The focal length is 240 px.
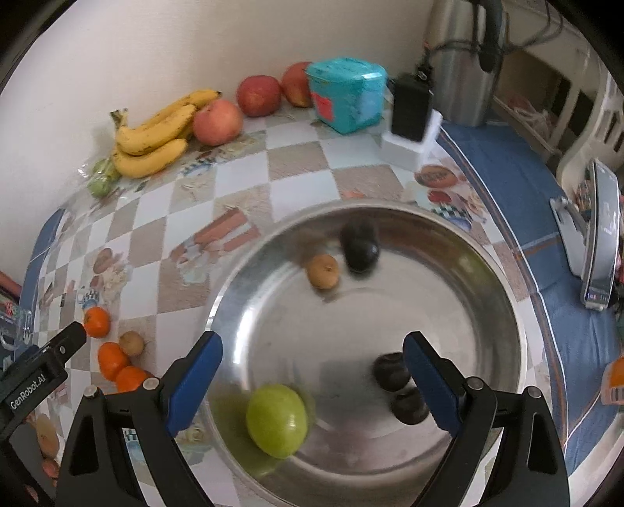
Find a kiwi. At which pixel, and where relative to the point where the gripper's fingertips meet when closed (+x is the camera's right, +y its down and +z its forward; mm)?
(323, 271), offset (8, -34, 41)

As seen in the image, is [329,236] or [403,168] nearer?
[329,236]

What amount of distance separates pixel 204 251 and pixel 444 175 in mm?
265

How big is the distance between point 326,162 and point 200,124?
0.187 m

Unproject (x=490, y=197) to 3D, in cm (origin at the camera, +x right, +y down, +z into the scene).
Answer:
(19.9, -7.9, 20.1)

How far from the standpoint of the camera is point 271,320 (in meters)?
0.181

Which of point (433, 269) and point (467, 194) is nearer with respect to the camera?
point (433, 269)

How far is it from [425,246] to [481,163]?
0.583 feet

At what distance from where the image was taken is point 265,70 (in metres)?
0.308

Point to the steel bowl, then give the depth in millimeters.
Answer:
(503, 296), 131 millimeters

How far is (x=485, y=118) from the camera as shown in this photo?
254 mm

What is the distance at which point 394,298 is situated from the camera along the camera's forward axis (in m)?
0.175

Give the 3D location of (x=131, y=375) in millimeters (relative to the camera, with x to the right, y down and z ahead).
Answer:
(-156, 94, 149)

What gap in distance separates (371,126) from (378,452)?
351 mm

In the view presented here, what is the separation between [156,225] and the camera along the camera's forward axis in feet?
0.808

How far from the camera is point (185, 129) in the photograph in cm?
28.4

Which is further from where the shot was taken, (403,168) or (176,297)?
(403,168)

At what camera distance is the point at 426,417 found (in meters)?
0.122

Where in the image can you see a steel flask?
(460, 59)

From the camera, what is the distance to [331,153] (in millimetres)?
252

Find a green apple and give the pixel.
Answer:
[277, 420]
